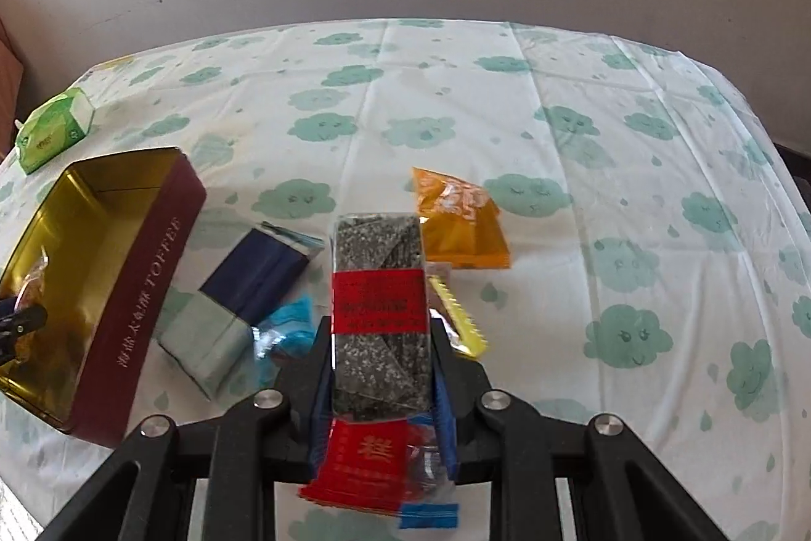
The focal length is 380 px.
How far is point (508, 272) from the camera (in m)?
0.237
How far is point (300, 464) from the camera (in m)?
0.065
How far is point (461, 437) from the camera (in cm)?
7.0
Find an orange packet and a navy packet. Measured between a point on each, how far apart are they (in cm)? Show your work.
Orange packet: pixel (458, 225), depth ≈ 23.6 cm
Navy packet: pixel (246, 293), depth ≈ 22.7 cm
Offset across the image ≈ 14.1 cm
Depth offset = 23.6 − 22.7 = 0.9 cm
Straight-line distance = √(offset across the image² + depth offset²) = √(14.1² + 0.9²) = 14.1 cm
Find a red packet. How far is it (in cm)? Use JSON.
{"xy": [366, 466], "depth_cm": 14.8}
